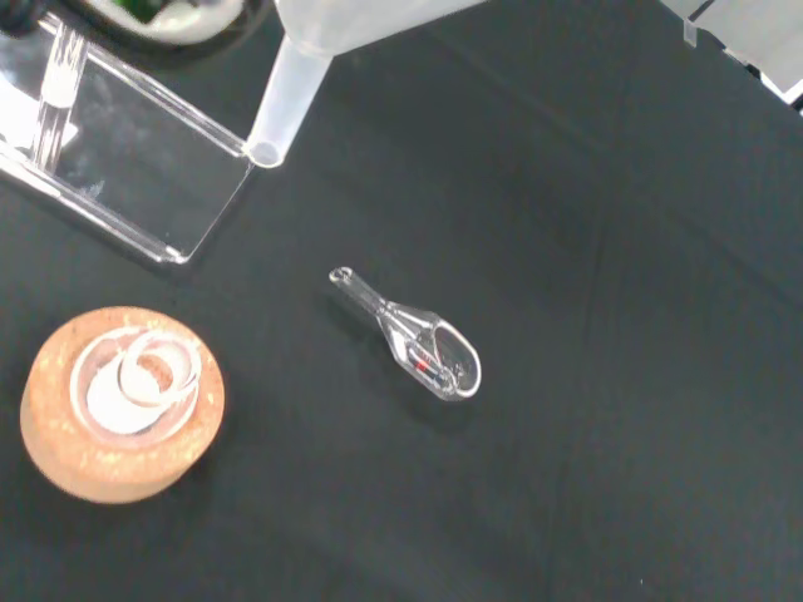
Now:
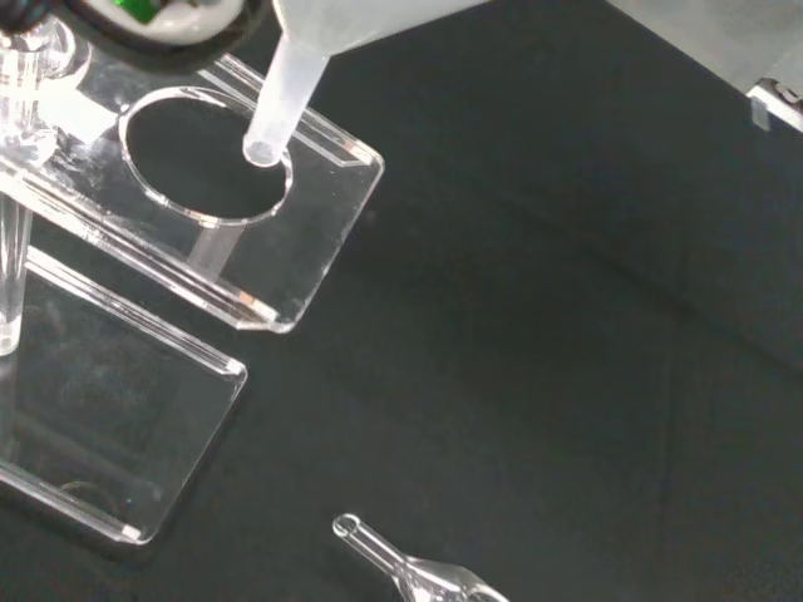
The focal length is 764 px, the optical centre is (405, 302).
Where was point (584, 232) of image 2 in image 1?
[535, 100]
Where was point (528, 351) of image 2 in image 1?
[486, 182]
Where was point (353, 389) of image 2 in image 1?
[343, 185]
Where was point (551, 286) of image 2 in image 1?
[507, 137]
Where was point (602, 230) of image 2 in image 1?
[551, 101]
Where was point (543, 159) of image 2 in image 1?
[504, 37]
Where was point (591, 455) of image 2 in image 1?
[533, 266]
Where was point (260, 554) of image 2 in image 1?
[271, 287]
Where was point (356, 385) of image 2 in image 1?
[346, 183]
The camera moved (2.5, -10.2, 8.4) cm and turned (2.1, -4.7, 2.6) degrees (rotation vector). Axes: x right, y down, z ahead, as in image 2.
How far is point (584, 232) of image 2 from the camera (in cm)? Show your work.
Match in image 1: (535, 100)
Lens distortion: small
Without the rotation = (535, 100) rotated by (-2.1, 4.7, -2.6) degrees = (590, 119)
Shift in y = 119 - 232 = -113 px
Pixels from centre = 119 - 302 = -183 px
Depth = (focal length * move down - pixels from centre * move ahead) / shift = (764 * (-10.2) - (-183) * 8.4) / (-113) = (-7792.8 - (-1537.2)) / (-113) = -6255.6 / (-113) = 55.4 cm
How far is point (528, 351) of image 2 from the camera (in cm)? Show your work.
Match in image 1: (486, 182)
Lens distortion: small
Without the rotation = (486, 182) rotated by (-2.1, 4.7, -2.6) degrees = (545, 204)
Shift in y = 204 - 351 = -147 px
Pixels from centre = 204 - 302 = -98 px
Depth = (focal length * move down - pixels from centre * move ahead) / shift = (764 * (-10.2) - (-98) * 8.4) / (-147) = (-7792.8 - (-823.2)) / (-147) = -6969.6 / (-147) = 47.4 cm
